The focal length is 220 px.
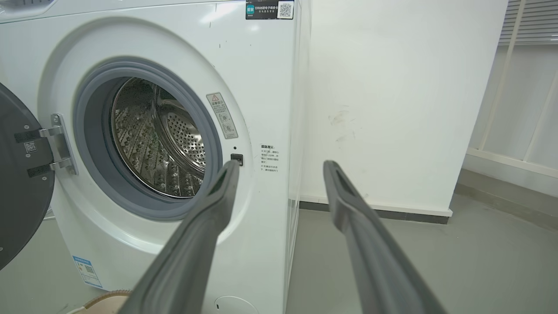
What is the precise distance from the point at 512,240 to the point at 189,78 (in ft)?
4.471

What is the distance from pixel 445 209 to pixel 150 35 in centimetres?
124.5

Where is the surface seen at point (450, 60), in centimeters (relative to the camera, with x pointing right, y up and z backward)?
(65.4, 35.9, -78.8)

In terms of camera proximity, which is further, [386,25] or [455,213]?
[455,213]

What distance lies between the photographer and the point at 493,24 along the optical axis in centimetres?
72.2

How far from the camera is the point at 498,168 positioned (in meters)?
1.254

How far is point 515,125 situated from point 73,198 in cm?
197.4

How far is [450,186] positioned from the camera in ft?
3.072

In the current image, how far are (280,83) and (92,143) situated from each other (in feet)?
1.500

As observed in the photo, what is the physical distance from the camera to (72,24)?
353mm

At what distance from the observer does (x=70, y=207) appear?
50.7 cm

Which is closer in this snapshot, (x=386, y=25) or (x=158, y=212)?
(x=158, y=212)

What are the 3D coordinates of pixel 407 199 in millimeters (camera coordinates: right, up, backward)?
(609, -209, -993)

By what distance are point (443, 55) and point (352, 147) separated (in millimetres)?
484

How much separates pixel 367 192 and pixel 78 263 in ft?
3.583

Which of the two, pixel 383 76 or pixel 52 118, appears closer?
pixel 52 118

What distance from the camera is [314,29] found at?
84.4cm

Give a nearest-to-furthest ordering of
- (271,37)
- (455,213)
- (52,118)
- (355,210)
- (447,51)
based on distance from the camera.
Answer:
(355,210), (271,37), (52,118), (447,51), (455,213)

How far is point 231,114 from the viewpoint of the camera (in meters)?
0.371

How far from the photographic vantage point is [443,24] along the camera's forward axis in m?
0.755

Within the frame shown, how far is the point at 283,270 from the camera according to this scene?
1.472ft

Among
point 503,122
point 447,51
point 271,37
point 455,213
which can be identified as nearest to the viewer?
point 271,37

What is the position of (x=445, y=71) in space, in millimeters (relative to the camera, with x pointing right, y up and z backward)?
(648, 321, -804)
